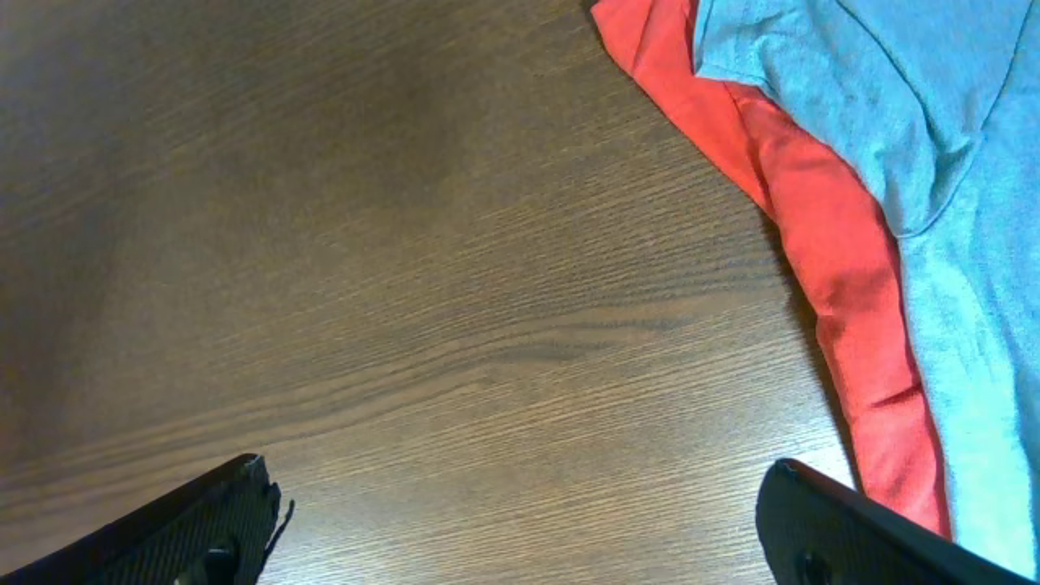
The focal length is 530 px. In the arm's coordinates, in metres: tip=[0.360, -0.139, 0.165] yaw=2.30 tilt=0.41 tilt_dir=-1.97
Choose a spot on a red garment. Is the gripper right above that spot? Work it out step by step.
Red garment: at (800, 181)
Going straight down, the gripper lands at: (579, 339)
Gap right in the image ≈ 0.094 m
Gap up in the image ≈ 0.075 m
Image right, in the arm's axes = (cos(yaw), sin(yaw)) = (cos(2.30), sin(2.30)) = (-0.666, 0.746)
Image up, in the arm's axes = (-sin(yaw), cos(yaw)) = (-0.746, -0.666)
Move = gap right × image right + gap up × image up = 0.094 × (-0.666, 0.746) + 0.075 × (-0.746, -0.666) = (-0.119, 0.020) m
New position = tip + move = (0.360, -0.139) + (-0.119, 0.020) = (0.241, -0.119) m
Length of the move = √((-0.119)² + 0.020²) = 0.121 m
Lined up (within 0.02 m)? 0.121 ≥ 0.02, so no
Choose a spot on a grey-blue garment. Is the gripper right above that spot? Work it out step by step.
Grey-blue garment: at (904, 78)
Going straight down, the gripper lands at: (579, 339)
Gap right in the image ≈ 0.128 m
Gap up in the image ≈ 0.113 m
Image right, in the arm's axes = (cos(yaw), sin(yaw)) = (cos(2.30), sin(2.30)) = (-0.666, 0.746)
Image up, in the arm's axes = (-sin(yaw), cos(yaw)) = (-0.746, -0.666)
Move = gap right × image right + gap up × image up = 0.128 × (-0.666, 0.746) + 0.113 × (-0.746, -0.666) = (-0.170, 0.020) m
New position = tip + move = (0.360, -0.139) + (-0.170, 0.020) = (0.190, -0.119) m
Length of the move = √((-0.170)² + 0.020²) = 0.171 m
Lined up (within 0.02 m)? 0.171 ≥ 0.02, so no
